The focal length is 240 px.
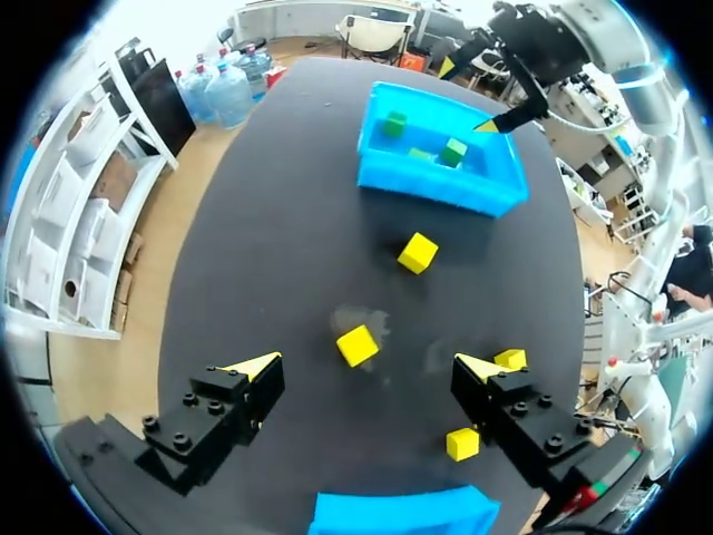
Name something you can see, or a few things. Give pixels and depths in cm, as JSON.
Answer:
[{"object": "back cube", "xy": [357, 347], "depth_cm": 21.8}]

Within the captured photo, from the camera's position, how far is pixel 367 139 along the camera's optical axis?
9.22 inches

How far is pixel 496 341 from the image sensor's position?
0.876ft

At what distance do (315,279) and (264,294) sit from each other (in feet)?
0.202

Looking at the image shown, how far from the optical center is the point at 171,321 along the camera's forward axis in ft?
0.710

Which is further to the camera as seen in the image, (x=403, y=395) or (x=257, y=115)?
(x=257, y=115)

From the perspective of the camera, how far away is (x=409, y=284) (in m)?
0.271

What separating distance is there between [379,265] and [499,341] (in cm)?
19.1

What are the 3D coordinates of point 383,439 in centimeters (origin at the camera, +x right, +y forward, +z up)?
(1.9, 22.0, -19.2)

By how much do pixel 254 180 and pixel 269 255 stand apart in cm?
11.9

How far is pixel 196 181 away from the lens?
3.414 ft

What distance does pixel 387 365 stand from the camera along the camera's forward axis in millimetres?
244

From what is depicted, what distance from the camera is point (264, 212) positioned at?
0.270 meters

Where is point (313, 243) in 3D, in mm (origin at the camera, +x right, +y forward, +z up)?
(-63, 268, 34)

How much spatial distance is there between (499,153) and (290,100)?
1.247 ft

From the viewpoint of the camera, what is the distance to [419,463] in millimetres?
214

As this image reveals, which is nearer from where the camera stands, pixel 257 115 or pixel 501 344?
pixel 501 344

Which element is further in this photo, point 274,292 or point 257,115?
point 257,115
